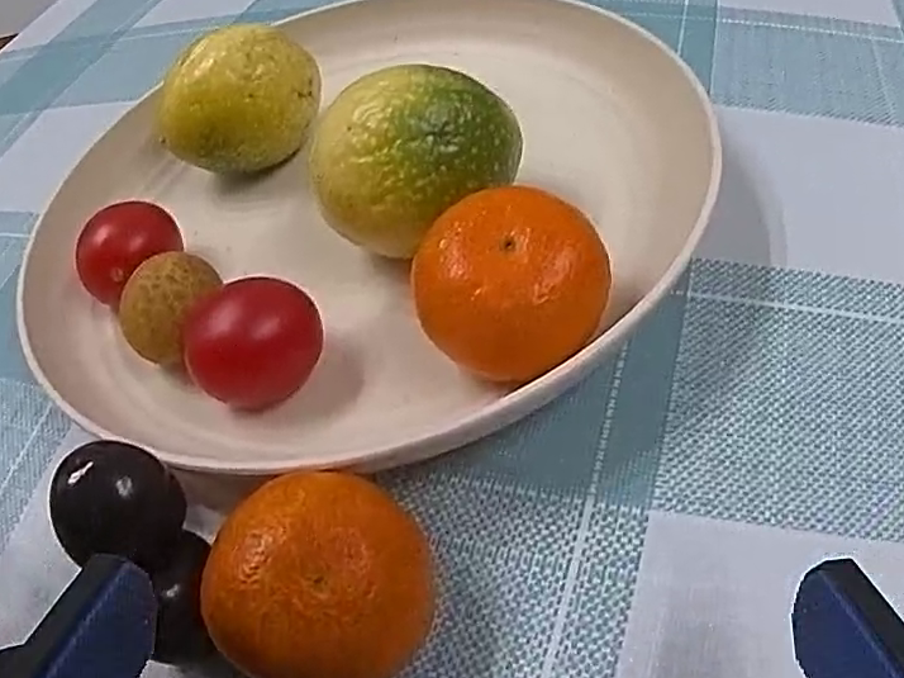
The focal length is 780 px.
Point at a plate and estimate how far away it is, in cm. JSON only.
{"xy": [617, 121], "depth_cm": 22.1}
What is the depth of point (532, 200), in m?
0.16
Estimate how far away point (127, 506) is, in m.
0.13
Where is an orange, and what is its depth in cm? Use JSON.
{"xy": [314, 589], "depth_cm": 11.8}
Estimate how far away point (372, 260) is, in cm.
20.7
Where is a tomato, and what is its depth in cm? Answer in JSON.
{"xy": [251, 339], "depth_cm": 16.4}
